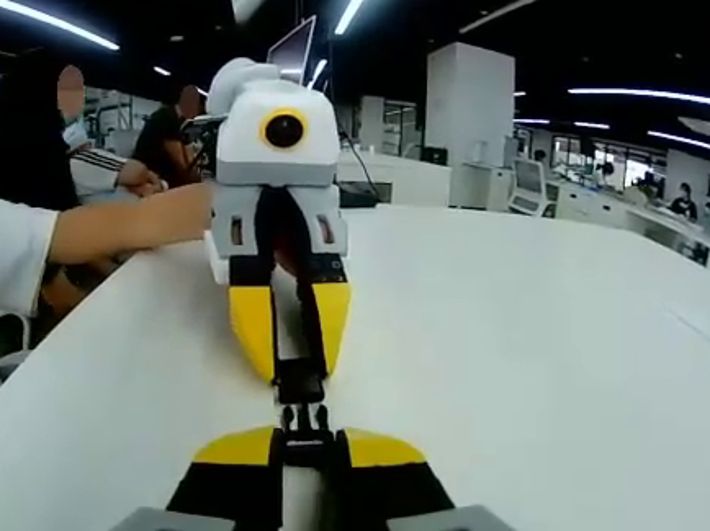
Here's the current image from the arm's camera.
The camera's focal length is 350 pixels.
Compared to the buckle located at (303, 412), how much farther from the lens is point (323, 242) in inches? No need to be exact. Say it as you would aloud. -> Two inches.
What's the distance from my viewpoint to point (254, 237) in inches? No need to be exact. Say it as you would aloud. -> Seven inches.
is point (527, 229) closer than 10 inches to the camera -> No.
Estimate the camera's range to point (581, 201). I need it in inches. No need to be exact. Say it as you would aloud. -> Ninety-seven inches.
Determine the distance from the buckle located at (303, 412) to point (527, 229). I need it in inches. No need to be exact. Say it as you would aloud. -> Twenty-one inches.
